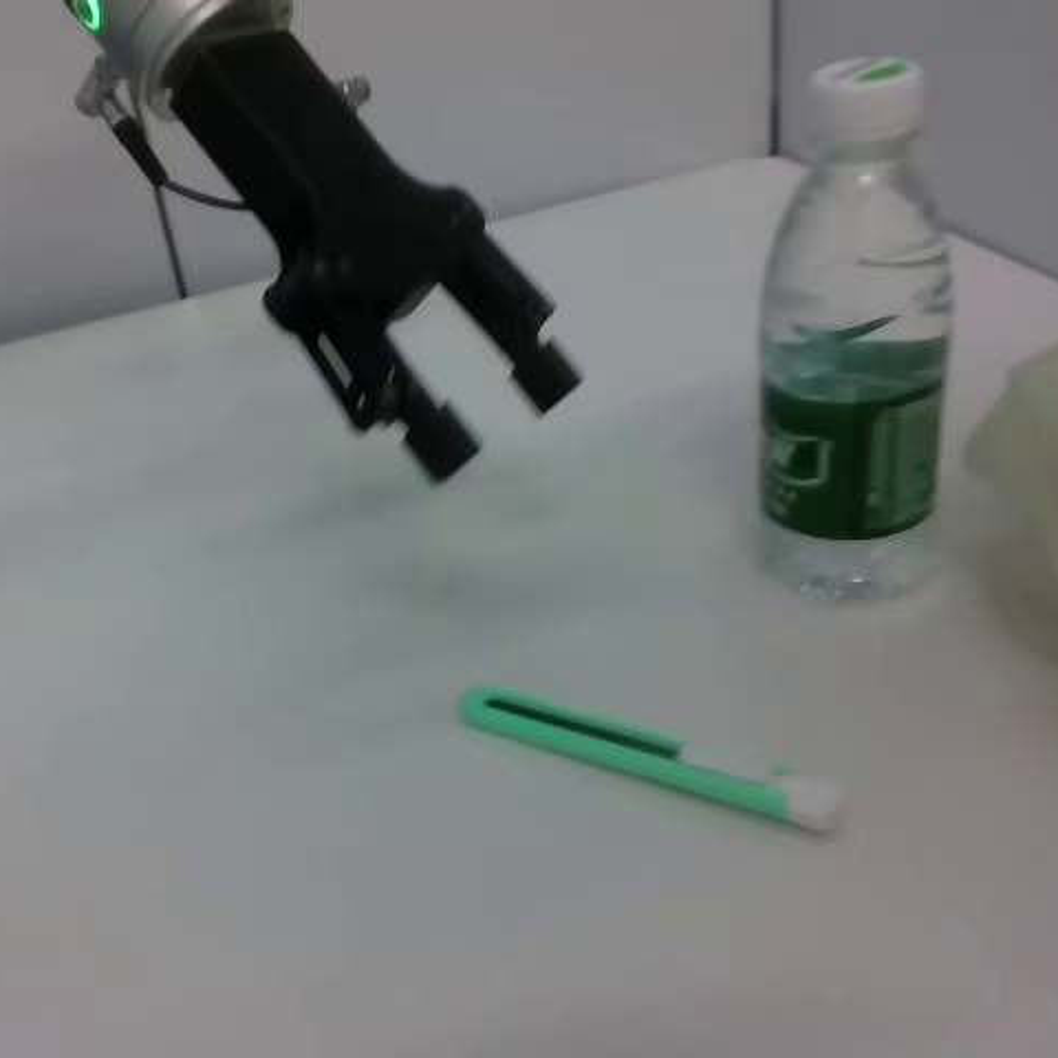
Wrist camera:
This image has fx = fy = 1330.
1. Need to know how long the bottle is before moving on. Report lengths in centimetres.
about 18.0 cm
